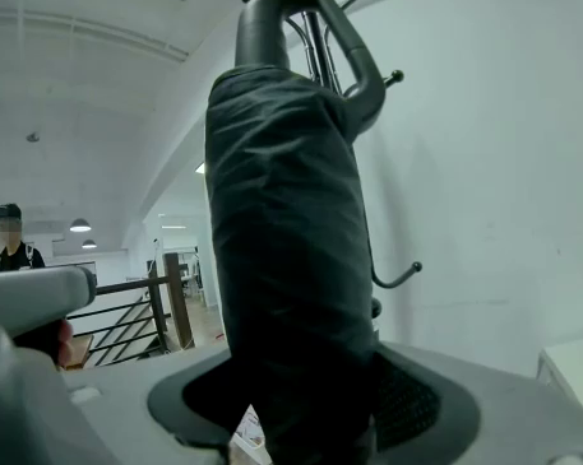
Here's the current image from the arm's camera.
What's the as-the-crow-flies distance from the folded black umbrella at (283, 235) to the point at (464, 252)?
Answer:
The 3D distance between the folded black umbrella at (283, 235) and the point at (464, 252) comes to 58.7 centimeters.
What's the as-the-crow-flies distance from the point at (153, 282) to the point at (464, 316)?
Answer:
The 3D distance between the point at (153, 282) and the point at (464, 316) comes to 264.8 centimeters.
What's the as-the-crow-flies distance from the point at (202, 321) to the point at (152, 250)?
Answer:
The 3D distance between the point at (202, 321) and the point at (152, 250) comes to 204.7 centimeters.
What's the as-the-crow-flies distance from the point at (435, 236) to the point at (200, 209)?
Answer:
The 3D distance between the point at (435, 236) and the point at (200, 209) comes to 541.2 centimeters.
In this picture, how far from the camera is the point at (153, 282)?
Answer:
From the lens, the point at (153, 282) is about 197.5 centimeters away.
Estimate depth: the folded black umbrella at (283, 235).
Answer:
Looking through the camera, the folded black umbrella at (283, 235) is about 6.9 centimeters away.
